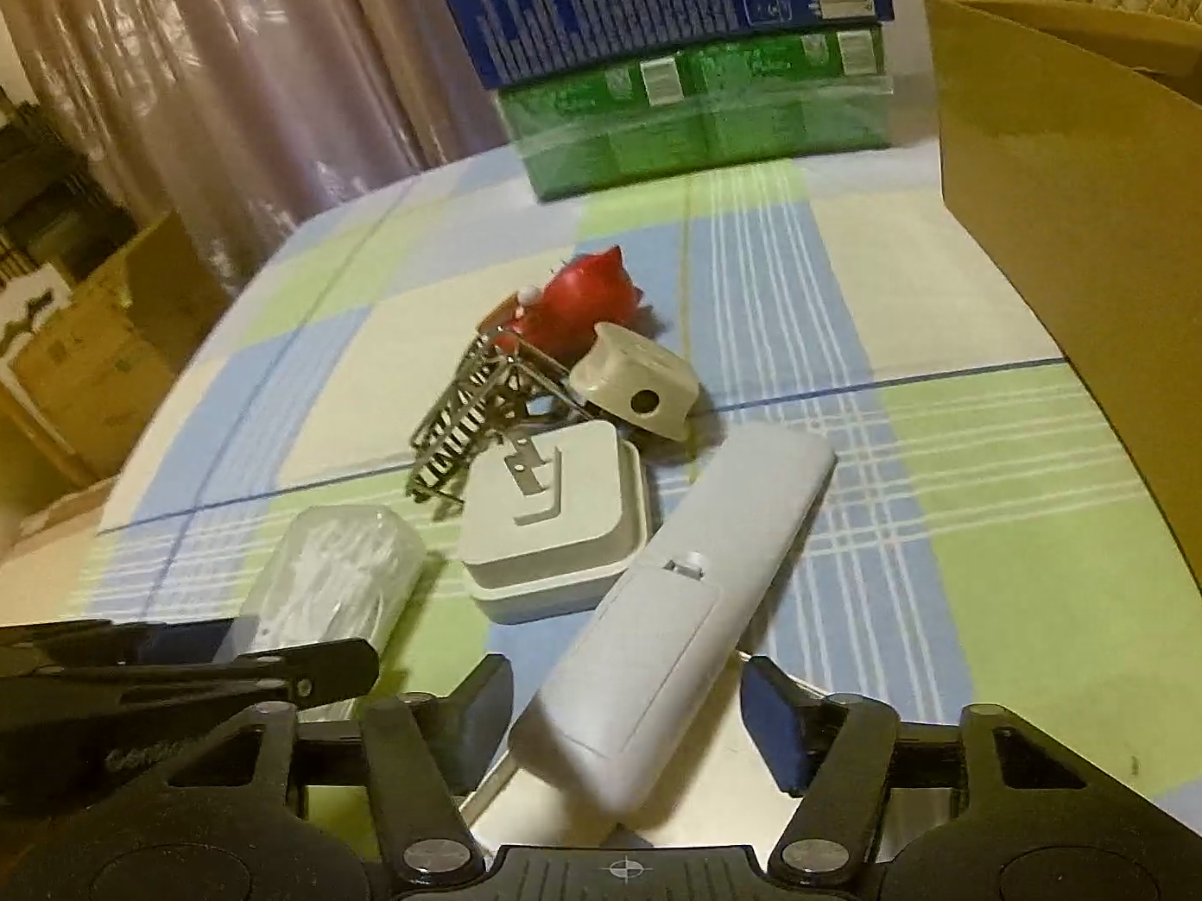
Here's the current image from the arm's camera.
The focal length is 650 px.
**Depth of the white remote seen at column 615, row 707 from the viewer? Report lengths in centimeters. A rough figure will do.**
I'd say 15 cm.

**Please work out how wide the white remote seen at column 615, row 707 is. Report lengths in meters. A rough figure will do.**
Something like 0.04 m.

